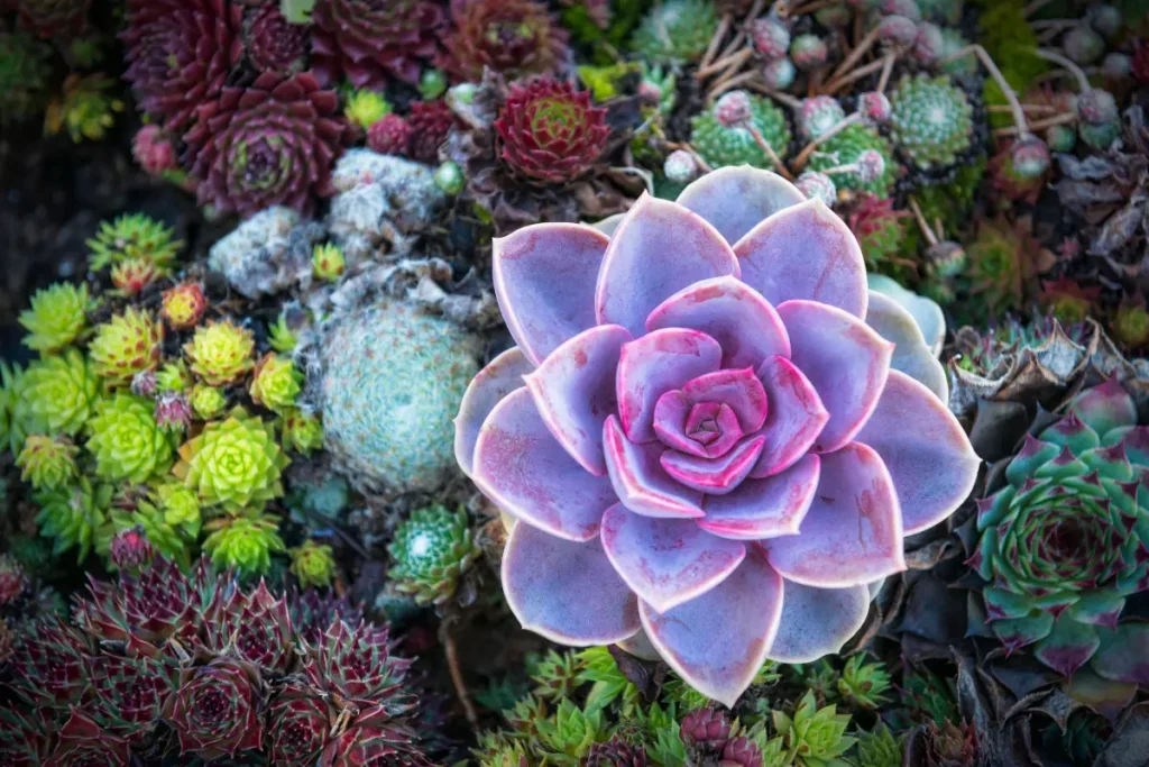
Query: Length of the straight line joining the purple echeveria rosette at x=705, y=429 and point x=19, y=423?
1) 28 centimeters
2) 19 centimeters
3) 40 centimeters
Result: 1
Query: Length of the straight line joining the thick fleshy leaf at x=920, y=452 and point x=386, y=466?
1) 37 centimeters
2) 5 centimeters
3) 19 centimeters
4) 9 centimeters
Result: 3
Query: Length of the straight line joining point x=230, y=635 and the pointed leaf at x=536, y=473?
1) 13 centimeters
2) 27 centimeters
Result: 1
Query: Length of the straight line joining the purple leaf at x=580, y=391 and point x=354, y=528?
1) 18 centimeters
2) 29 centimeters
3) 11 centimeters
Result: 1
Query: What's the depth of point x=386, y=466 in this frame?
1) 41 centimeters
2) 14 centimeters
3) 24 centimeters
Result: 1
